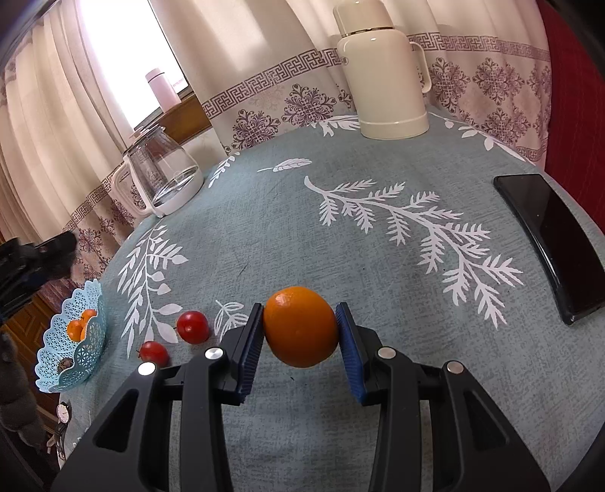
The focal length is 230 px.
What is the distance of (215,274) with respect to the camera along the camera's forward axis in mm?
239

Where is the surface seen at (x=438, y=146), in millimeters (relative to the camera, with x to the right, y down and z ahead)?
(189, -141, 255)

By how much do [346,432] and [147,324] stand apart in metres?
0.241

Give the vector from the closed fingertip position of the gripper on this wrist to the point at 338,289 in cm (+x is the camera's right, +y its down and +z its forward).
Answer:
(2.7, -0.7, 3.9)

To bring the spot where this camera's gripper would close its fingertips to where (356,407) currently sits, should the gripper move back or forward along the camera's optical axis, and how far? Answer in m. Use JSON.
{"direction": "back", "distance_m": 0.023}

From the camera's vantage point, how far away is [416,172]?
0.763ft

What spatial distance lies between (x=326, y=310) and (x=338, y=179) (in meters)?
0.204

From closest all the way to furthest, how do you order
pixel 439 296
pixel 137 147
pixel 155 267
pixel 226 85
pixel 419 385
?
pixel 419 385 → pixel 439 296 → pixel 155 267 → pixel 137 147 → pixel 226 85

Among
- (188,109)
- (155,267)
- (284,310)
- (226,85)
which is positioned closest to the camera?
(284,310)

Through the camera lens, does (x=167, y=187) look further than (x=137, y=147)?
Yes

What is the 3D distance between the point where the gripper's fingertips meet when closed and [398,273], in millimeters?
77

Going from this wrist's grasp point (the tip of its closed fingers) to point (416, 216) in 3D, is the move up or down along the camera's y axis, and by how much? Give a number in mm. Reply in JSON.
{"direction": "up", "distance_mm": 66}

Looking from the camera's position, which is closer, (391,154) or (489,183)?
(489,183)

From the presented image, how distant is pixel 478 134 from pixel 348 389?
36.6 centimetres

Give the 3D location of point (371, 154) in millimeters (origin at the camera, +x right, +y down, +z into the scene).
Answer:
(100, -133, 297)

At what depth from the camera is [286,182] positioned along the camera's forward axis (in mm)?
317

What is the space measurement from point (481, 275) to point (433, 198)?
96 mm

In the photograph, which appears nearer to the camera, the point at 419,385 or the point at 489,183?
the point at 419,385

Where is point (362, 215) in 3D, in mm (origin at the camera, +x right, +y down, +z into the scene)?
(59, -32, 214)

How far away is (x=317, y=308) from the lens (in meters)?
0.105

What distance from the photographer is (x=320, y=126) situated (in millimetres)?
451

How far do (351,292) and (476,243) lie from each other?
0.109 meters

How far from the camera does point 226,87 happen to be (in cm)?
46.6

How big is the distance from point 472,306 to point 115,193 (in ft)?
1.911

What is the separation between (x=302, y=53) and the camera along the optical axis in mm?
402

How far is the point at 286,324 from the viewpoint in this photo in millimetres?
102

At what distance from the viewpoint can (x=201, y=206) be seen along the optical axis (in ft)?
1.257
